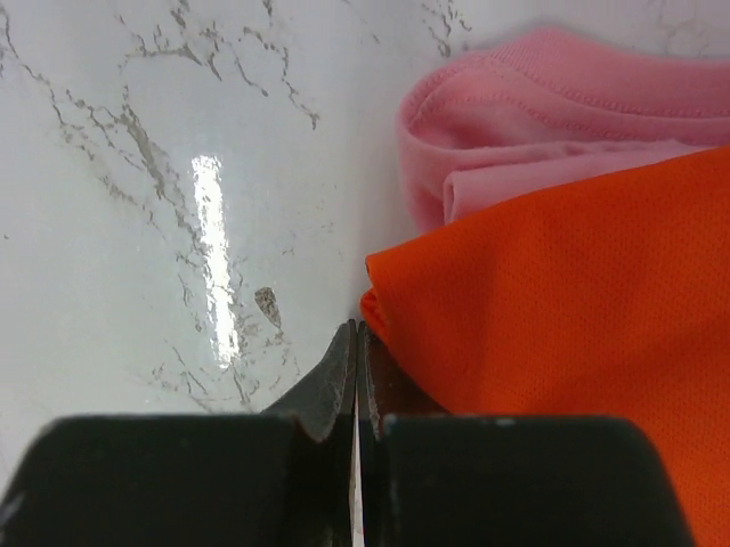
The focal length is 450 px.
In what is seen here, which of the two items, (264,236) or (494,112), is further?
(264,236)

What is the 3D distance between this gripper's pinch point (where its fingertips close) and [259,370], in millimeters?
40

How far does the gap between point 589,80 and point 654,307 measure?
0.208ft

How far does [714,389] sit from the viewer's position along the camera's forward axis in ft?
0.35

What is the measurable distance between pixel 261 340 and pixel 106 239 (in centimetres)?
6.0

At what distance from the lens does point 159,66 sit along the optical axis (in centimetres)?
12.5

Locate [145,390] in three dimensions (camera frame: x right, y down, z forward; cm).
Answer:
(-8.1, 4.3, 16.5)

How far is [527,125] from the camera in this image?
0.398ft

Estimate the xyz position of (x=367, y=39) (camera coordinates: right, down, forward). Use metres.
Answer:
(0.001, -0.065, 0.122)

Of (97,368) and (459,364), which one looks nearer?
(459,364)

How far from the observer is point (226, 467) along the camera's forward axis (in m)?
0.03

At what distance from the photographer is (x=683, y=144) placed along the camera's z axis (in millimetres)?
125

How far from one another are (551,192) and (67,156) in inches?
5.41

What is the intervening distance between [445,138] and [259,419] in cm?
10.6

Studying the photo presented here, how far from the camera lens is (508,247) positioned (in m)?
0.10

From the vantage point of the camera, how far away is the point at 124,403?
0.17 m

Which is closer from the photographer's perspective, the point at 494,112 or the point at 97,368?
the point at 494,112

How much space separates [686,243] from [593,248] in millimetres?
19

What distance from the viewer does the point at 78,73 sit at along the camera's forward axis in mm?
125

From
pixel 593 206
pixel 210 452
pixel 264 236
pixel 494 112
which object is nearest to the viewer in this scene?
pixel 210 452

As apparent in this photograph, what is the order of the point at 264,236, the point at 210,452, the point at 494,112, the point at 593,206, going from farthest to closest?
the point at 264,236
the point at 494,112
the point at 593,206
the point at 210,452

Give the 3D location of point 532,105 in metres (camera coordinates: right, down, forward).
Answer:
(0.046, -0.046, 0.119)

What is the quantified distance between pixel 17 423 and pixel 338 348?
14.2 centimetres

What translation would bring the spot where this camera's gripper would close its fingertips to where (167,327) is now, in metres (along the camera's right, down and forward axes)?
(-0.067, -0.002, 0.006)

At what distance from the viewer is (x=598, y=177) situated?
0.10 meters

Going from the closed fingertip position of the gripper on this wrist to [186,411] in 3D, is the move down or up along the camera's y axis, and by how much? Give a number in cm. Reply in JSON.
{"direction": "down", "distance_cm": 3.2}

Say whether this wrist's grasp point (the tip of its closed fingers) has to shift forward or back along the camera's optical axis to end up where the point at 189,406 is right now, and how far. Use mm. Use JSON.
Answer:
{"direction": "forward", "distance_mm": 19}
